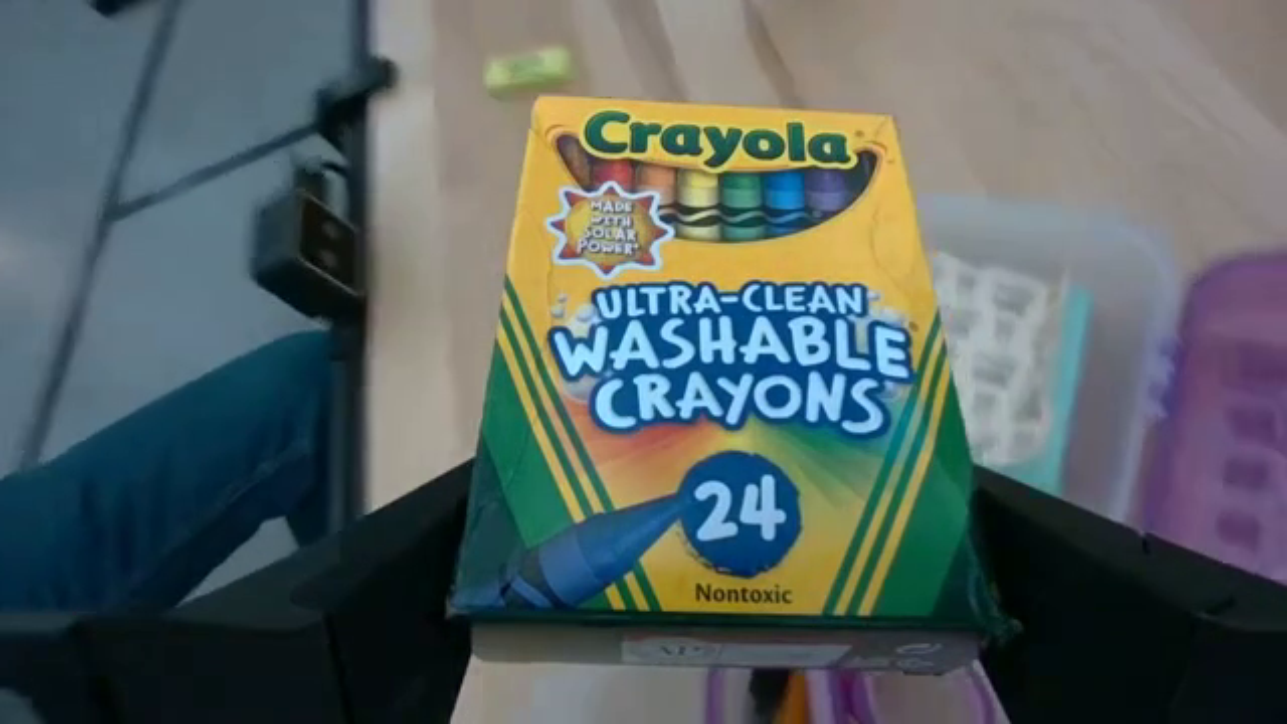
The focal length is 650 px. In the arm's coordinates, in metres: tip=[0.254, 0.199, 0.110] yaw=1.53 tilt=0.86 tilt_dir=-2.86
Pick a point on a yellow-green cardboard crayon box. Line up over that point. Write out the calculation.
Yellow-green cardboard crayon box: pixel (718, 373)
Going straight down, the gripper lands at: (709, 475)
Gap right in the picture: about 0.009 m
Gap up in the picture: about 0.007 m
Picture right, in the arm's axes = (cos(yaw), sin(yaw)) = (cos(1.53), sin(1.53)) = (0.041, 0.999)
Picture up, in the arm's axes = (-sin(yaw), cos(yaw)) = (-0.999, 0.041)
Move = gap right * picture right + gap up * picture up = 0.009 * (0.041, 0.999) + 0.007 * (-0.999, 0.041) = (-0.007, 0.009) m
Target = tip + move = (0.254, 0.199) + (-0.007, 0.009) = (0.247, 0.208) m
Distance to move = sqrt((-0.007)^2 + 0.009^2) = 0.011 m
Lined up to begin with (within 0.02 m)? 0.011 < 0.02, so yes
